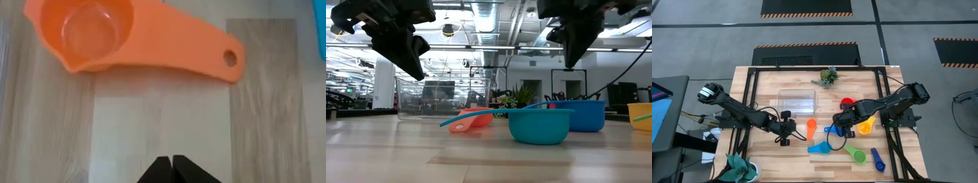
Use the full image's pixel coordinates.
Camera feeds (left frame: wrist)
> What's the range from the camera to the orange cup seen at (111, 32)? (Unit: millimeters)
207 mm.
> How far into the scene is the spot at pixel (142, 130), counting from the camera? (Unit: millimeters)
190 mm.
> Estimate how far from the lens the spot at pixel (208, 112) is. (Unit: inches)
7.6 in.
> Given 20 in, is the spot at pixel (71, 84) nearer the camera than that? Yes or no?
Yes.
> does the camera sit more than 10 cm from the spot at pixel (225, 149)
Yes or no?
Yes.
